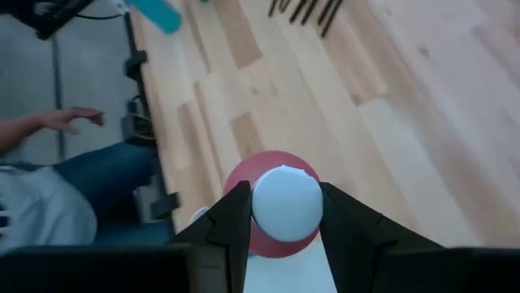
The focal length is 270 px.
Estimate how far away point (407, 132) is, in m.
0.319
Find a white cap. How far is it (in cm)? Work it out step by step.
Pixel: (288, 198)
Opposite edges: (287, 166), (287, 241)
Size in the image = 241 - 166 = 75 px
Actual size: about 2.7 cm
Depth = focal length * actual size / size in the image = 270 * 2.7 / 75 = 9.7 cm
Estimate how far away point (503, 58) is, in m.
0.298
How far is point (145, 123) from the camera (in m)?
0.461
